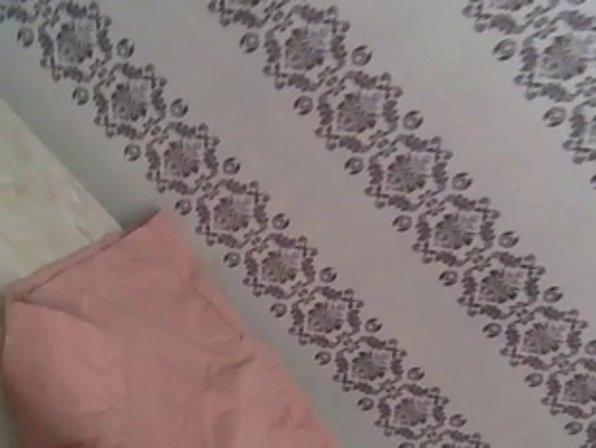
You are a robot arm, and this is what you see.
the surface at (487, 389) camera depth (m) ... 0.65
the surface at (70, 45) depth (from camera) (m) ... 0.59
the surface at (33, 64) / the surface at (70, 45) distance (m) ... 0.04
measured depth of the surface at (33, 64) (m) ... 0.60
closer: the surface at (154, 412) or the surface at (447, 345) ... surface at (154, 412)
